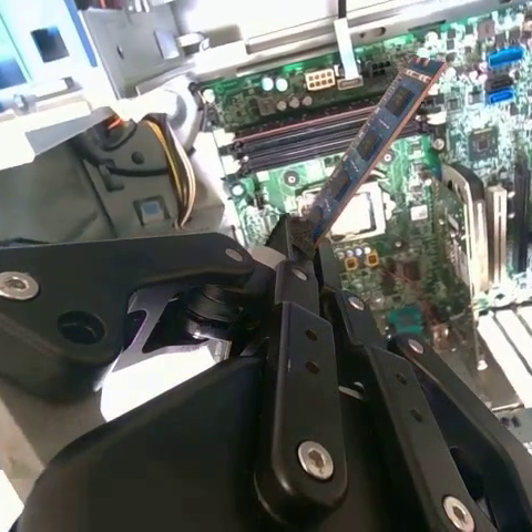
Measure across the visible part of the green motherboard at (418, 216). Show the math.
Physical size ≈ 25.2 cm
Endpoints: (377, 44), (450, 348)
Size in the image = √((450 − 377)² + (348 − 44)²) = 313 px
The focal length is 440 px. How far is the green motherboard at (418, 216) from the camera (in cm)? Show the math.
Depth = focal length × physical size / size in the image = 440 × 25.2 / 313 = 35.4 cm
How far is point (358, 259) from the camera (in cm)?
37.5
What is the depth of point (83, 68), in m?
0.163
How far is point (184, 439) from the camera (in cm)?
6.4
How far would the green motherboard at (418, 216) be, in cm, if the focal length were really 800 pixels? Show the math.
Depth = focal length × physical size / size in the image = 800 × 25.2 / 313 = 64.4 cm
